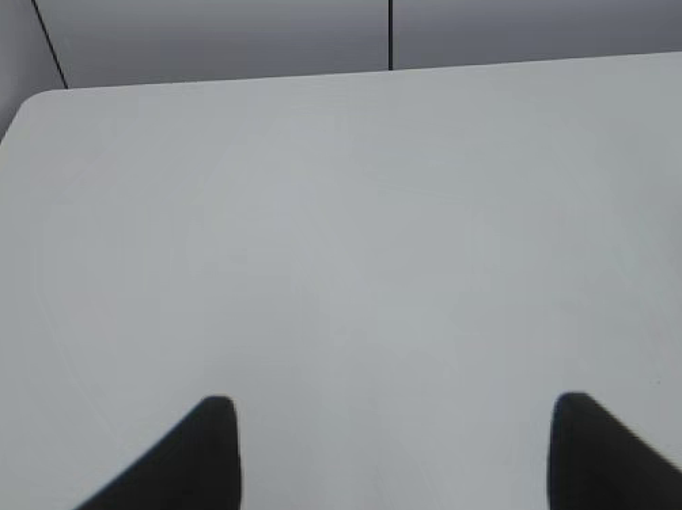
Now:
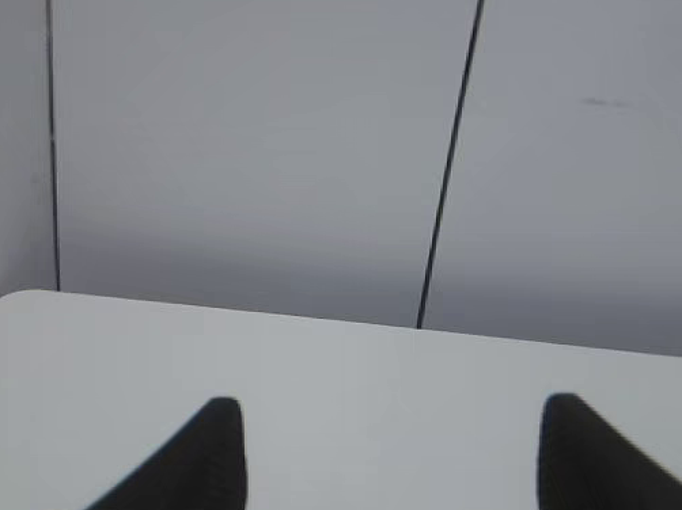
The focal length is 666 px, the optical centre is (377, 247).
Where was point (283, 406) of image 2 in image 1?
[302, 152]
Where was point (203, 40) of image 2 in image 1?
out of view
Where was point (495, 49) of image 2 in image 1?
out of view
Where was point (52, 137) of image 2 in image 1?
out of view
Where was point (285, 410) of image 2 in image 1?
[305, 155]
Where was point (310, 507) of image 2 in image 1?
[334, 219]
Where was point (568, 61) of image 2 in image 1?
out of view
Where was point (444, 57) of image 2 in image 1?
out of view
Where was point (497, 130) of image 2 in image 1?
out of view
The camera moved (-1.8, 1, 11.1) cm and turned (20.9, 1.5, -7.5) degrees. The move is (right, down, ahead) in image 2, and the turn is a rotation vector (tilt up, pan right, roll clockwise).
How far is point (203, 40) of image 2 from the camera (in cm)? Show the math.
Same point in image 1: out of view, so can't triangulate
Estimated depth ≈ 56.8 cm
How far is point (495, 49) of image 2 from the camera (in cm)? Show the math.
Same point in image 1: out of view, so can't triangulate
Estimated depth ≈ 56.6 cm
